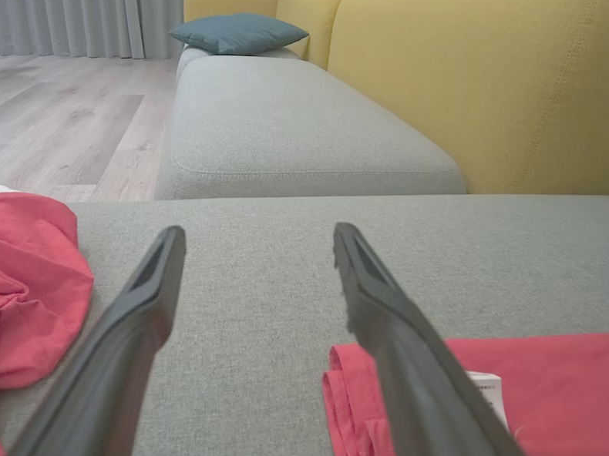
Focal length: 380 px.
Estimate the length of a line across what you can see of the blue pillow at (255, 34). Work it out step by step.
Real size ~ 65.9 cm
Opposite edges: (169, 34), (307, 34)
Size in pixels = 307 - 169 = 138 px
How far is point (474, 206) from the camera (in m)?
0.464
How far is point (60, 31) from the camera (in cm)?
331.9
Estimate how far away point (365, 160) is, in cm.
66.1
